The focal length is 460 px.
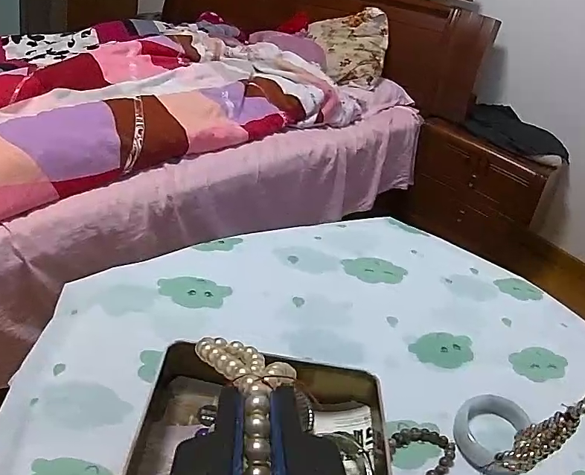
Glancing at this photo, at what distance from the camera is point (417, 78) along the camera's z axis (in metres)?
1.771

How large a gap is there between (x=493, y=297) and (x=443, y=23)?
1.567 meters

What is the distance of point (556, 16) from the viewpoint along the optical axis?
1500mm

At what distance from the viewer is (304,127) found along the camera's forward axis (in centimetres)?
138.5

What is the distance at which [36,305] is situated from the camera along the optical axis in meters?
0.745

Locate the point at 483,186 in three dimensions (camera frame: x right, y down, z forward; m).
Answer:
(0.713, -0.200, 1.603)

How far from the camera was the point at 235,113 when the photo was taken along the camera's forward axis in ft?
3.971

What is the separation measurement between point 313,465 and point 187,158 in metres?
1.023

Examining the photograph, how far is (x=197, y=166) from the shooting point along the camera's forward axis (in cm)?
103.6

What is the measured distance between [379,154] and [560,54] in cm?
94.8

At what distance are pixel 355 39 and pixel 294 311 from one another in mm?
1644

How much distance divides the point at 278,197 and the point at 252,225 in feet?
0.358

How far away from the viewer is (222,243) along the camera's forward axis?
482mm

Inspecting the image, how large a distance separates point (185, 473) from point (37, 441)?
0.771 ft

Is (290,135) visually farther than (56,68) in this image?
Yes

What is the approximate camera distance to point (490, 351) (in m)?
0.402

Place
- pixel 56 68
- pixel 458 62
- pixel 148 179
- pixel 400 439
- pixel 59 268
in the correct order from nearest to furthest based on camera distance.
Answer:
pixel 400 439 → pixel 59 268 → pixel 148 179 → pixel 56 68 → pixel 458 62

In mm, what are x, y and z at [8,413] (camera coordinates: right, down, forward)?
(-209, 127, 274)

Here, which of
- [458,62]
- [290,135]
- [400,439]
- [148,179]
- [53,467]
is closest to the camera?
[53,467]

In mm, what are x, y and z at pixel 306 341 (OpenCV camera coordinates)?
(12, 88, 383)

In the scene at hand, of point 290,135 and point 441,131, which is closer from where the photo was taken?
point 290,135

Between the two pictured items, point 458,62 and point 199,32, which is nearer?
point 458,62

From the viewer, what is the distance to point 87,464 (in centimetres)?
24.0
